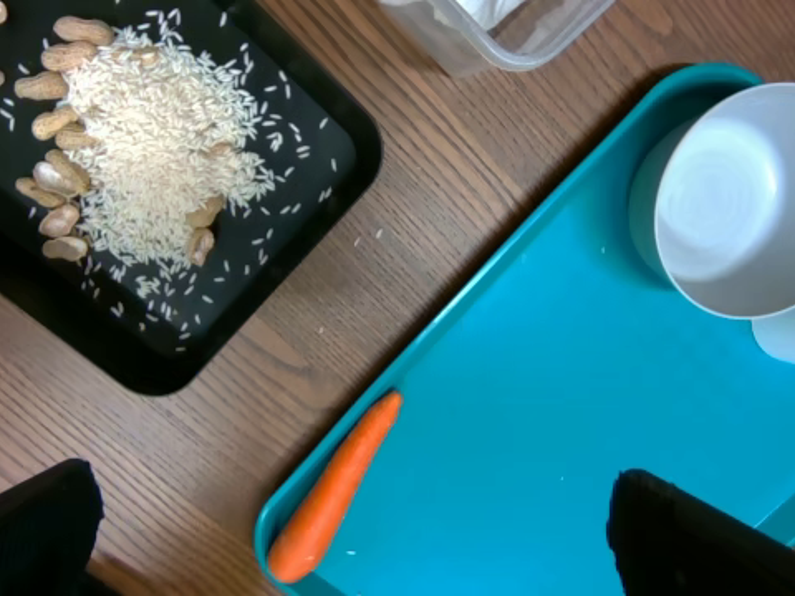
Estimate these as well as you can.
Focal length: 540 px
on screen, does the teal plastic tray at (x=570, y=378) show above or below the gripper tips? above
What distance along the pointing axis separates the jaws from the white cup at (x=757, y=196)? approx. 240 mm
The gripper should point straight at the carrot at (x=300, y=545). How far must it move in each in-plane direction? left 33 mm, then down 202 mm
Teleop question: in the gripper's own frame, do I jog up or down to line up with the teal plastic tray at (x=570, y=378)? down
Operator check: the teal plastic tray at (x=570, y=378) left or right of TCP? right
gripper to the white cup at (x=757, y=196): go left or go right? right
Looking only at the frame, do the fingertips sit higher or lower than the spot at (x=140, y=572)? higher
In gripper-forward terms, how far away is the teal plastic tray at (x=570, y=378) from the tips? approx. 212 mm
